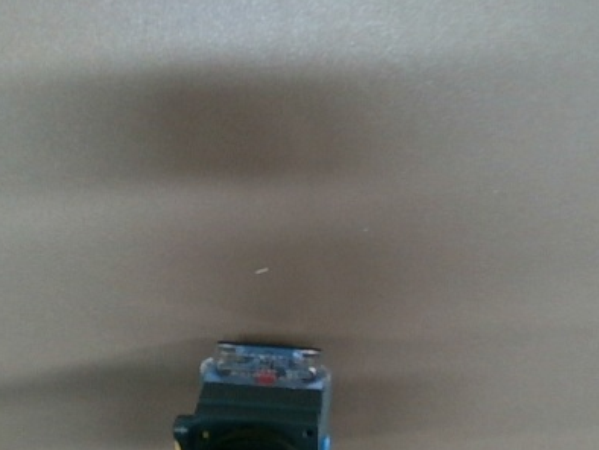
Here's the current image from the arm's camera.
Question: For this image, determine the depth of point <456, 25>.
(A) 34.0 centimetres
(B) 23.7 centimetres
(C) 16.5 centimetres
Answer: C

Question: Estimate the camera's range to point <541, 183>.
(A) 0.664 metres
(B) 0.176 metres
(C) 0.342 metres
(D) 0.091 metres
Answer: B

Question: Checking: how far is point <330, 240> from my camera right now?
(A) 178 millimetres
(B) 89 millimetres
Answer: A

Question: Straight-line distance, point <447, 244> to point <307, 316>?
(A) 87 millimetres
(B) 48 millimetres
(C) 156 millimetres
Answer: B

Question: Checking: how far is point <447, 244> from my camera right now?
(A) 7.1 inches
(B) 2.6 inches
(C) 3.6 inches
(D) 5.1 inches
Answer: A

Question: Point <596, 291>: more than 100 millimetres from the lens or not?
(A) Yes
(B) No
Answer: A

